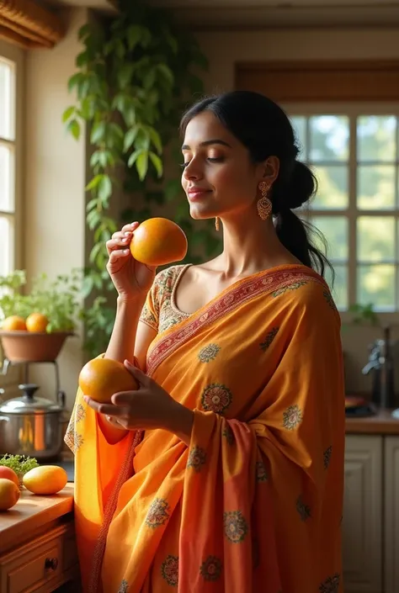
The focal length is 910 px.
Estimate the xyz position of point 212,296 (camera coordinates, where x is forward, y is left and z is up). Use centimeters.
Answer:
(189, -3, 0)

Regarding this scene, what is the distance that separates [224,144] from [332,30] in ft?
7.85

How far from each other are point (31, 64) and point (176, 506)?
2.26 m

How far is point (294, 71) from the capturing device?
404cm

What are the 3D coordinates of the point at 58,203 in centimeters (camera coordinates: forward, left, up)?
(347, 54, 35)

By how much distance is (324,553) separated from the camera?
1755 mm

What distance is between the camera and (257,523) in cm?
166

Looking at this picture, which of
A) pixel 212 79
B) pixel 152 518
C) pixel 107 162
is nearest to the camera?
pixel 152 518

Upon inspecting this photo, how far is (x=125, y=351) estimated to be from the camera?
71.6 inches

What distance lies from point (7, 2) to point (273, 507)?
2.01m

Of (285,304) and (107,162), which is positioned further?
(107,162)

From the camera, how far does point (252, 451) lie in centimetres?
166

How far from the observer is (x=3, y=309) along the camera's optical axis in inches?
127

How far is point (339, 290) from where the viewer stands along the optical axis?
4.15 m

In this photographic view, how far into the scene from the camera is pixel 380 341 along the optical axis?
12.9ft

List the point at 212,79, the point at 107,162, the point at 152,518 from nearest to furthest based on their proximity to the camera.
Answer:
the point at 152,518, the point at 107,162, the point at 212,79

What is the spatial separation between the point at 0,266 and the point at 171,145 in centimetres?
99

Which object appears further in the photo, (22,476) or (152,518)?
(22,476)

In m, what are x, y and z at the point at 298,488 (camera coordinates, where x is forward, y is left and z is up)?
(1.70, -0.18, -0.36)

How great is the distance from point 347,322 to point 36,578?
8.45 ft

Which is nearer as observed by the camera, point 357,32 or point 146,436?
point 146,436

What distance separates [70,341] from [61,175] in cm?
63

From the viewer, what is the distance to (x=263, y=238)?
6.15 feet
